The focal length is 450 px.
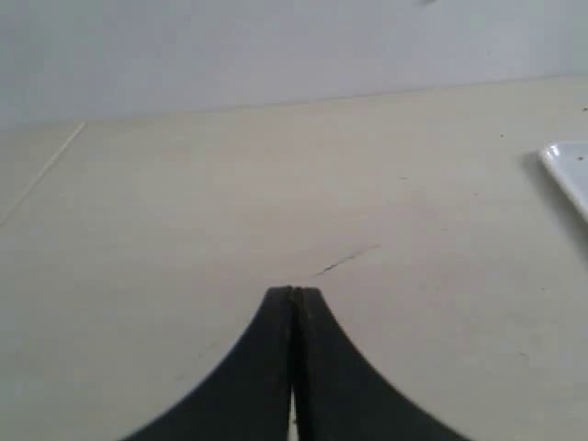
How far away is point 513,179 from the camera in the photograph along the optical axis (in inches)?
17.89

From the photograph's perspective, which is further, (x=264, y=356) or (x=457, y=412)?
(x=457, y=412)

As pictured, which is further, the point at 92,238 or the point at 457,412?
the point at 92,238

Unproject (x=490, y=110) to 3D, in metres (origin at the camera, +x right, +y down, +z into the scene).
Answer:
(0.253, -0.114, 0.584)

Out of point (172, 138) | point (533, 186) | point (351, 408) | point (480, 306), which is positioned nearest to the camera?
point (351, 408)

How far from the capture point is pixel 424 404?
0.278 meters

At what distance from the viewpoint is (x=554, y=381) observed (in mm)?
278

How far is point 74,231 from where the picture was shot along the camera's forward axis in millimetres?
479

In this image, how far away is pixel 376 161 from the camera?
518mm

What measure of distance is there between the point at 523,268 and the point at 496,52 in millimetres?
395

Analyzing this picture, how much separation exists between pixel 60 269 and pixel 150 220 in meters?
0.095

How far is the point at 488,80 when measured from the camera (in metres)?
0.661

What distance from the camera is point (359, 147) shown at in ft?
1.800

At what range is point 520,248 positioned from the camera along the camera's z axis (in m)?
0.375

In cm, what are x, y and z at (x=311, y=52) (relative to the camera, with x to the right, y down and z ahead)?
(2.8, -20.8, 64.5)

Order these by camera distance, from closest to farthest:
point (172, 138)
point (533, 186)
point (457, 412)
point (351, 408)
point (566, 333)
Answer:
1. point (351, 408)
2. point (457, 412)
3. point (566, 333)
4. point (533, 186)
5. point (172, 138)

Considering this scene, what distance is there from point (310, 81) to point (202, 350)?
0.451m

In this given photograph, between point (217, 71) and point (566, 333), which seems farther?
point (217, 71)

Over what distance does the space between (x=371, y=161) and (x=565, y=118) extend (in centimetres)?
23.9

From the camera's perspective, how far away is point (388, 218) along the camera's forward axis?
0.430 m

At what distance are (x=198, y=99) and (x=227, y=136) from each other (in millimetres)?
108

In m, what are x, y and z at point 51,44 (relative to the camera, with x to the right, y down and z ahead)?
(-0.338, -0.218, 0.643)

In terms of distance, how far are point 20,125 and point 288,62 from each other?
17.20 inches
